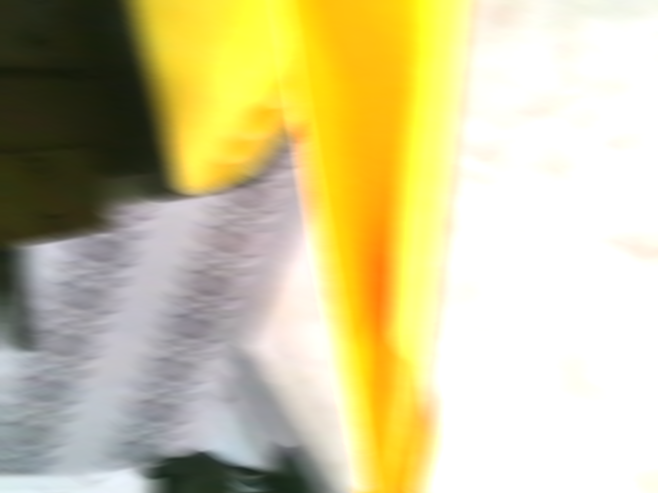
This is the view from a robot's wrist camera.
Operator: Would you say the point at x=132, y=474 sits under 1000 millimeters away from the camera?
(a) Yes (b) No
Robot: a
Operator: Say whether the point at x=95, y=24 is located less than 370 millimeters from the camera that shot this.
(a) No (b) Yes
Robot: b
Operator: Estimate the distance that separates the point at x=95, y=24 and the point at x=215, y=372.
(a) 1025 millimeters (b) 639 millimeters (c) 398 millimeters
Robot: b
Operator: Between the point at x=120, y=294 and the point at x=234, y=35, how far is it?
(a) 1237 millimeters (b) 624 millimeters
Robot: b
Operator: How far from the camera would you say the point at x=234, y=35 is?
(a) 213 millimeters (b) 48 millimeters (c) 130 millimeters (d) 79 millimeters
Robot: c
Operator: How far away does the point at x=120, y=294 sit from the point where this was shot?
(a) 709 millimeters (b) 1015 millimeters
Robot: a
